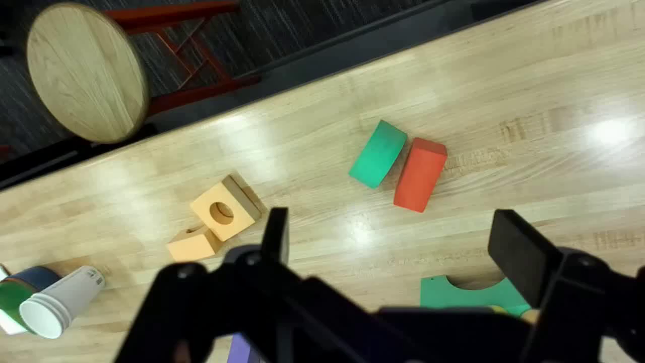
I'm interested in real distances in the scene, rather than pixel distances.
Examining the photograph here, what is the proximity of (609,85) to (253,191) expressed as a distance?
1.412 feet

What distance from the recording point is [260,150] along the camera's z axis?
1.627 ft

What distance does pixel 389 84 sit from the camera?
1.372 feet

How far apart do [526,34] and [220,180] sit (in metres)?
0.413

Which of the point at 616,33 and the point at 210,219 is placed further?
the point at 210,219

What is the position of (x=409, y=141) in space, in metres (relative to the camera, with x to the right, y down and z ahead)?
(0.103, -0.048, 0.440)

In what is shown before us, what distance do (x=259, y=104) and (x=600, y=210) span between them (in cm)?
42.0

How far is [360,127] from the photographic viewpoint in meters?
0.448

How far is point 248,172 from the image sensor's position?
515 millimetres

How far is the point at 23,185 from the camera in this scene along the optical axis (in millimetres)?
649

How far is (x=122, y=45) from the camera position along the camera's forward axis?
86.1 cm

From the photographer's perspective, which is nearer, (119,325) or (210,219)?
(210,219)

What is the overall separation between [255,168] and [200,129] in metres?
0.091

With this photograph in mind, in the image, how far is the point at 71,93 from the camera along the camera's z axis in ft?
3.131

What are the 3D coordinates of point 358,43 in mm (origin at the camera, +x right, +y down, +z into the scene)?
(134, -524, 1397)

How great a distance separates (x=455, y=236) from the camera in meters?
0.480

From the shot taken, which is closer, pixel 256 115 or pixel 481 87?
pixel 481 87
